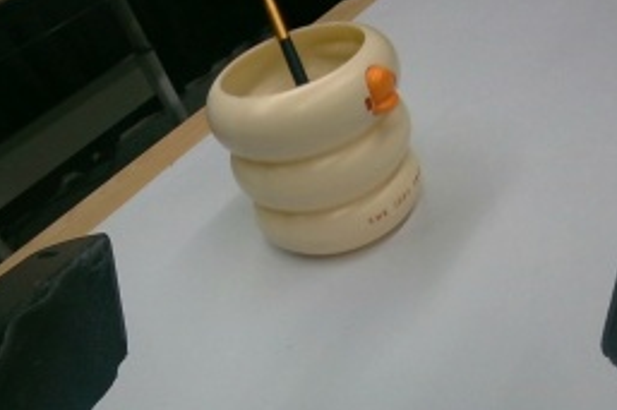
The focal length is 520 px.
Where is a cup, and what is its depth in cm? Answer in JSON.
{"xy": [313, 137], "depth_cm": 24.4}
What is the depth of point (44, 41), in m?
1.55
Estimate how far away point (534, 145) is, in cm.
32.3
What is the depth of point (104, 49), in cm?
169.1
